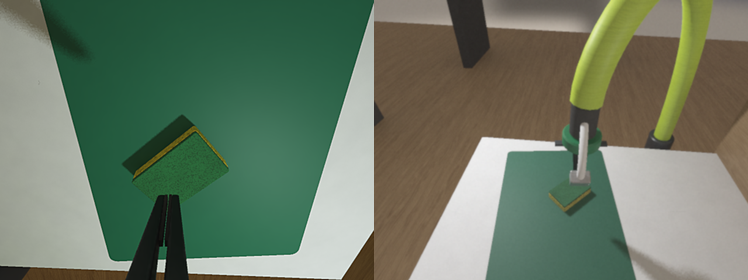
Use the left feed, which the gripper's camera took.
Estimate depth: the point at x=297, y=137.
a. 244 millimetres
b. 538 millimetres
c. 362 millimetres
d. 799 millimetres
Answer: a
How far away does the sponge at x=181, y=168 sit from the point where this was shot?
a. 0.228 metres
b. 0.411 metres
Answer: a
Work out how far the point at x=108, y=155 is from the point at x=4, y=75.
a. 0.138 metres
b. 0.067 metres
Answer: a
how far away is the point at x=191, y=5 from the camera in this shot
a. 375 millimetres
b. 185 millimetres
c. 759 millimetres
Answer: b
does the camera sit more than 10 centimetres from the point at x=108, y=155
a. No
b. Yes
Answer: b
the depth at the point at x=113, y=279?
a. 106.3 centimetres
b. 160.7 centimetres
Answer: b
